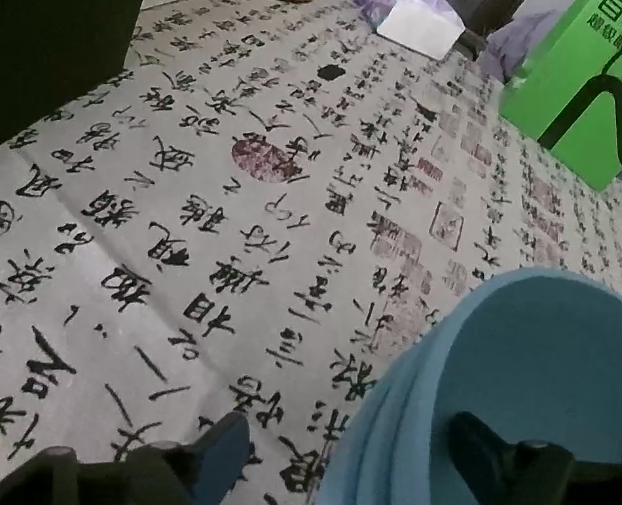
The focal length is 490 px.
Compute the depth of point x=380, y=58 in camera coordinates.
About 51.2 cm.

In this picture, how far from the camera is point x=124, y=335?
About 19.0 cm.

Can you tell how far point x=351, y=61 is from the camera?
About 47.0 cm.

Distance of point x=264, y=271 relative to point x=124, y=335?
About 8.1 cm.

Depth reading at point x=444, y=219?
About 35.0 cm.

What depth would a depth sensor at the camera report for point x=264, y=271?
About 24.5 cm.

